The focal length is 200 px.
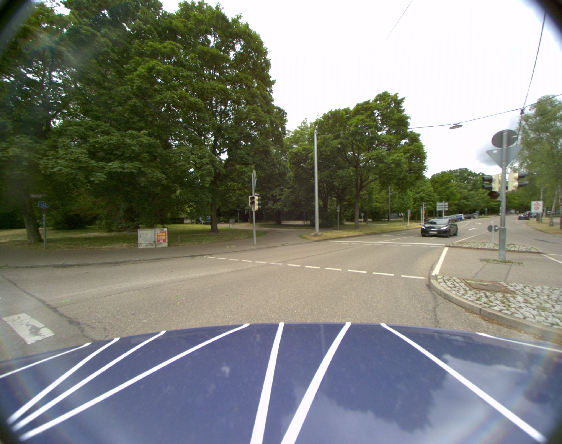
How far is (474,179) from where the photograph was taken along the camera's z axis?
79.2 m

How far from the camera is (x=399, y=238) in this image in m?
17.8

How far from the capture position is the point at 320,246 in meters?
13.8

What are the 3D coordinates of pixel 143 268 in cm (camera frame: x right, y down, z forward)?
(-538, 172, 766)

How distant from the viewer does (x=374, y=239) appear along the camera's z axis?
17.7m

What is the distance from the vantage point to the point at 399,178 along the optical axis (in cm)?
1601

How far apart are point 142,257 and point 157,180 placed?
12.2 ft

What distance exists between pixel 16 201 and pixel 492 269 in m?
23.3

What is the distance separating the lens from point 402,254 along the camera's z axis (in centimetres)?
974

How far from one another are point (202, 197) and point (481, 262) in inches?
532

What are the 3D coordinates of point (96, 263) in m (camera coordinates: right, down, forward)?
(-7.82, 1.64, 8.31)

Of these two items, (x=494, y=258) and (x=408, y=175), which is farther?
(x=408, y=175)

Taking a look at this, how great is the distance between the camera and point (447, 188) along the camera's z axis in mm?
52463

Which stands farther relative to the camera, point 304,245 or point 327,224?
point 327,224

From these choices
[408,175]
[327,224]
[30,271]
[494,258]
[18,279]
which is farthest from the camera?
[327,224]

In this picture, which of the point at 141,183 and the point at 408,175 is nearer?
the point at 141,183

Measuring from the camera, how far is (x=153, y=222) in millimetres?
12491

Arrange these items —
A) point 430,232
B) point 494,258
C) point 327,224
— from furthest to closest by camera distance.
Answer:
point 327,224 → point 430,232 → point 494,258

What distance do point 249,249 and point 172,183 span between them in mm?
5983

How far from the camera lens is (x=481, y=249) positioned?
33.9ft

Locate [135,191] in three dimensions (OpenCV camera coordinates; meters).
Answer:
(-7.35, -1.64, 9.92)

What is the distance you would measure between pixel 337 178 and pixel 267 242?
935 cm

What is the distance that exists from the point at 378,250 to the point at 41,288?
13.6 m
